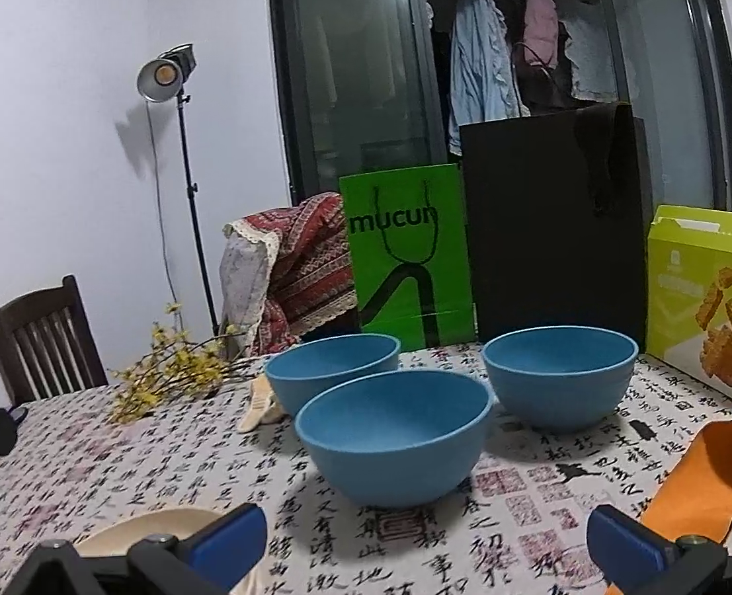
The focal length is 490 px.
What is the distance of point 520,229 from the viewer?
0.664 meters

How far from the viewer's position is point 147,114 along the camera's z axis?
6.288 ft

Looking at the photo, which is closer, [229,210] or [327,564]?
[327,564]

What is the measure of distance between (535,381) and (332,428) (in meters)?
0.177

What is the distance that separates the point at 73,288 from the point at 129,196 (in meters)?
0.652

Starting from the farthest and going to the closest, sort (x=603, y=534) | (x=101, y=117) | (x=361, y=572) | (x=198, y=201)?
(x=198, y=201) → (x=101, y=117) → (x=361, y=572) → (x=603, y=534)

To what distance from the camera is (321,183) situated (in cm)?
224.3

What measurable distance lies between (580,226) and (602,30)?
2797mm

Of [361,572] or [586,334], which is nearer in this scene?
[361,572]

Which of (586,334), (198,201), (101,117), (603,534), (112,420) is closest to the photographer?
(603,534)

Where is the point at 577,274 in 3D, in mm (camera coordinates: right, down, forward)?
(283, -39, 624)

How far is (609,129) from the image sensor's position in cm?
54.1

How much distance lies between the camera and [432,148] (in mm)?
2184

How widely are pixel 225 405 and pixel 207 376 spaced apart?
6.6cm

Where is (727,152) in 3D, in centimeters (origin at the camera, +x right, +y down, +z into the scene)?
(192.2, -92.2, 210.8)

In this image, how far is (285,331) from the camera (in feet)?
4.203

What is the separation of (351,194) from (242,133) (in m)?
1.533

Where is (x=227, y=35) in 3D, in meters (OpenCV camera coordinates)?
(-0.661, -1.230, 1.981)

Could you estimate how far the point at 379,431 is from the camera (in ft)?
1.410

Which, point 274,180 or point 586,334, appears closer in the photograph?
point 586,334

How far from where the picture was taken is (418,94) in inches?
84.39

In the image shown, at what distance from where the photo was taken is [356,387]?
17.11 inches

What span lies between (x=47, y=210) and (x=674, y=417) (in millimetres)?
1624
